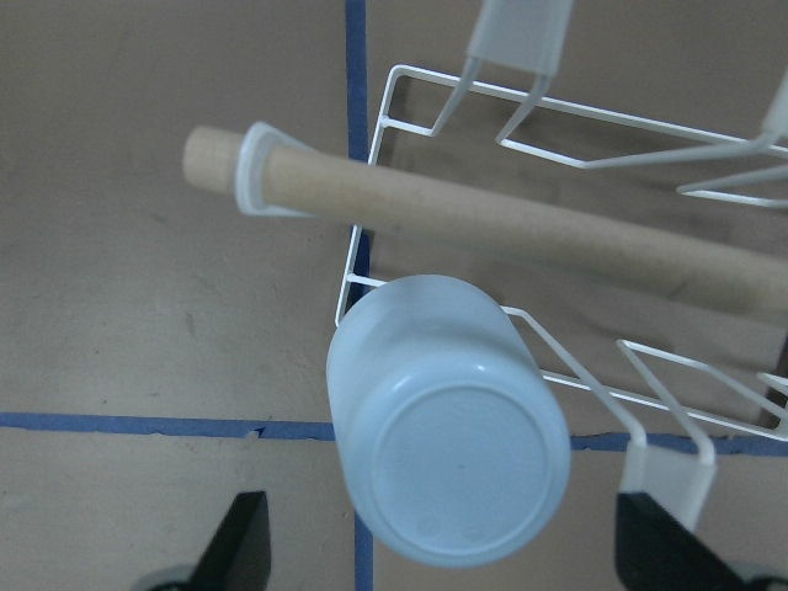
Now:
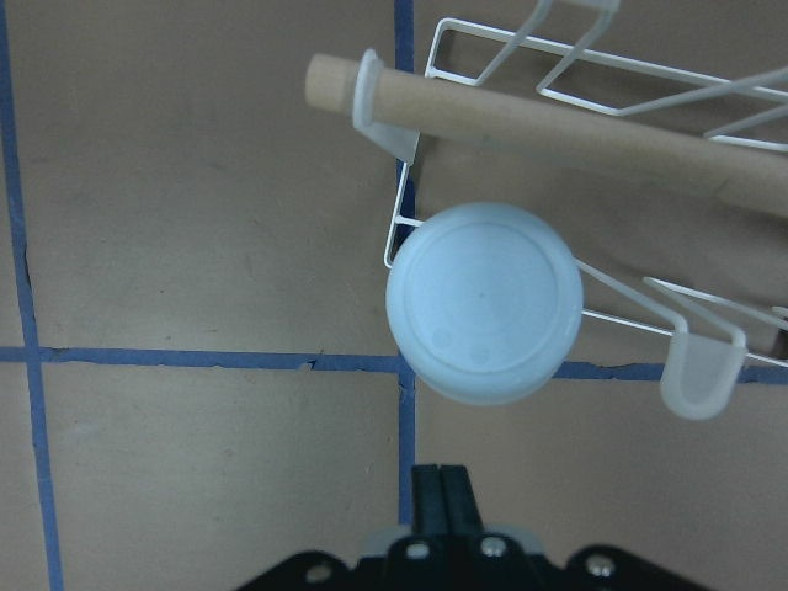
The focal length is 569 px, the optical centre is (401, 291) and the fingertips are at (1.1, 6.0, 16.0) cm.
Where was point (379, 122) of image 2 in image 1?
[275, 205]
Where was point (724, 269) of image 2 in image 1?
[704, 330]
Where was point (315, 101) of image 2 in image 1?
[196, 181]
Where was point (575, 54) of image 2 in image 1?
[532, 103]
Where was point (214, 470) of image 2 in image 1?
[154, 548]
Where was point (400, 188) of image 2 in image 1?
[352, 246]
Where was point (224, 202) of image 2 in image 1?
[165, 257]
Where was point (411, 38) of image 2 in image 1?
[364, 85]
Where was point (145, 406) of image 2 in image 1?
[79, 477]
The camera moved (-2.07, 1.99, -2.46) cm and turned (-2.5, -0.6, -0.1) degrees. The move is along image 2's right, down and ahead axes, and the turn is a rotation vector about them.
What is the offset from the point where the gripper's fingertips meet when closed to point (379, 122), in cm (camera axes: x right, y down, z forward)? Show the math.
Match in image 1: (275, 205)
Lens distortion: small
With the camera's turn undone = (275, 205) rotated by (2.5, 0.6, 0.1) degrees = (280, 179)
Parallax in x = 280 - 379 = -99 px
Pixels from centre = 280 - 401 = -121 px
Depth = (focal length * move right - pixels from centre * move ahead) / parallax = (569 * (-2.07) - (-121) * (-2.46)) / (-99) = (-1177.83 - 297.66) / (-99) = -1475.49 / (-99) = 14.9 cm
Right of the camera = (x - centre x) * depth / focal length = (379 - 401) * 14.9 / 569 = -0.6 cm
Down from the camera = (y - centre y) * depth / focal length = (122 - 291) * 14.9 / 569 = -4.4 cm
Offset = (right, down, depth) - fingertips = (-0.6, -4.4, 14.9) - (1.1, 6.0, 16.0) = (-1.7, -10.4, -1.1) cm
Between the fingers? no
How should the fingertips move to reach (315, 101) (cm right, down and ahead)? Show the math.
Match in image 1: (196, 181)
Lens distortion: small
With the camera's turn undone = (196, 181) rotated by (2.5, 0.6, 0.1) degrees = (201, 155)
Parallax in x = 201 - 315 = -114 px
Pixels from centre = 201 - 401 = -200 px
Depth = (focal length * move right - pixels from centre * move ahead) / parallax = (569 * (-2.07) - (-200) * (-2.46)) / (-114) = (-1177.83 - 492) / (-114) = -1669.83 / (-114) = 14.6 cm
Right of the camera = (x - centre x) * depth / focal length = (315 - 401) * 14.6 / 569 = -2.2 cm
Down from the camera = (y - centre y) * depth / focal length = (101 - 291) * 14.6 / 569 = -4.9 cm
Offset = (right, down, depth) - fingertips = (-2.2, -4.9, 14.6) - (1.1, 6.0, 16.0) = (-3.3, -10.9, -1.4) cm
Between the fingers? no
